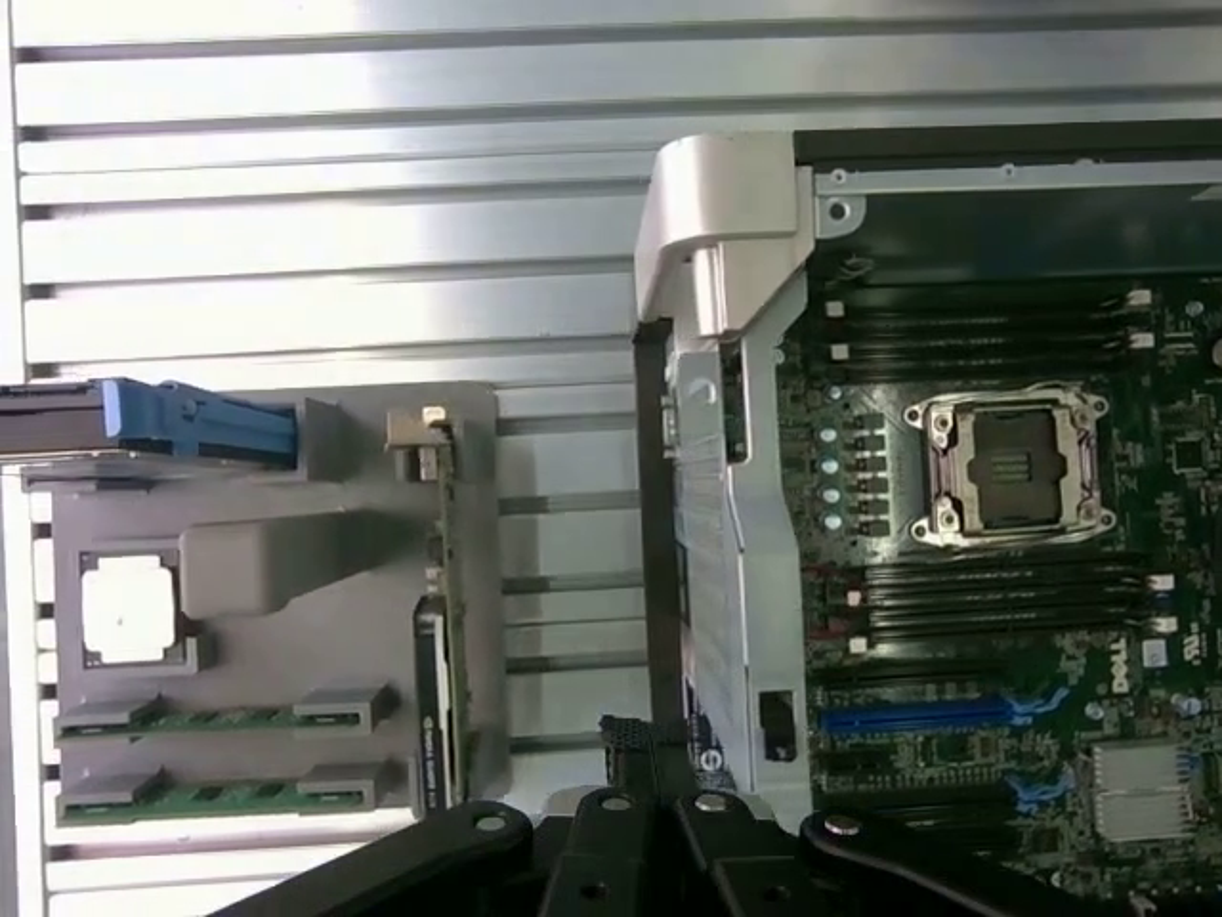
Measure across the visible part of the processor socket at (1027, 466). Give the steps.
Actual size ≈ 8.2 cm
Opposite edges: (931, 471), (1097, 463)
Apparent size = √((1097 - 931)² + (471 - 463)²) = 166 px
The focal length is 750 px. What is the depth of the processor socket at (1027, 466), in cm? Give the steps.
Depth = focal length · actual size / apparent size = 750 · 8.2 / 166 = 37.0 cm
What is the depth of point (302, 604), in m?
0.365
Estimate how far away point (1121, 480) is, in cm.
36.6
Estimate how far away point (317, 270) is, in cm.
37.9
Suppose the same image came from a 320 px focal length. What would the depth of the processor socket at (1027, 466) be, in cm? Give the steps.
Depth = focal length · actual size / apparent size = 320 · 8.2 / 166 = 15.8 cm
